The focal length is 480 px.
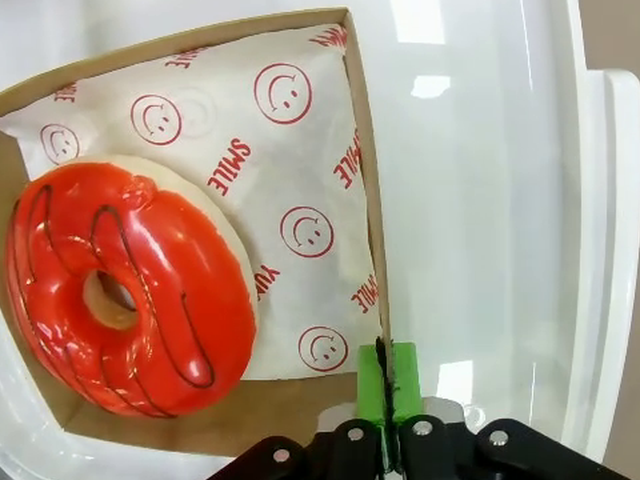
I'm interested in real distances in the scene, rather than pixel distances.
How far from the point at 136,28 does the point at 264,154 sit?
61 mm

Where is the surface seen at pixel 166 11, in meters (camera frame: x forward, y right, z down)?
(0.137, -0.050, -0.072)

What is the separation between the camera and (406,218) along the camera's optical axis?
0.491 ft

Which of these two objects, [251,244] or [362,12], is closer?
[362,12]

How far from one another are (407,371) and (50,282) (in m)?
0.113

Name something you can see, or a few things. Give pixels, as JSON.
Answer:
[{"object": "red donut", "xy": [127, 288]}]

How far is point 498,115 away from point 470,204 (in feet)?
0.096

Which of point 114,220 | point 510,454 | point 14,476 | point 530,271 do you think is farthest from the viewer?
point 14,476

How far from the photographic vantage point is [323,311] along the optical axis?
0.542 ft

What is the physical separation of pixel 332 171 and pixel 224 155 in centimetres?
3.5

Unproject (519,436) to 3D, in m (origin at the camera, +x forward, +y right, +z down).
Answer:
(0.097, 0.045, 0.045)

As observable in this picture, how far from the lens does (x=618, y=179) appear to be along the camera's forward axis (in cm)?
11.7

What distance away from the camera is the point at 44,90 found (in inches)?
5.48

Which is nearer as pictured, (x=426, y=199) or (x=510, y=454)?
(x=510, y=454)

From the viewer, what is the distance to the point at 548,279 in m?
0.147

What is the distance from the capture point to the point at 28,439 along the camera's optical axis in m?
0.218

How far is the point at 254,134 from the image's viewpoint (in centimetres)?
14.6

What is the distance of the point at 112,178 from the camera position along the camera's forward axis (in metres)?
0.130
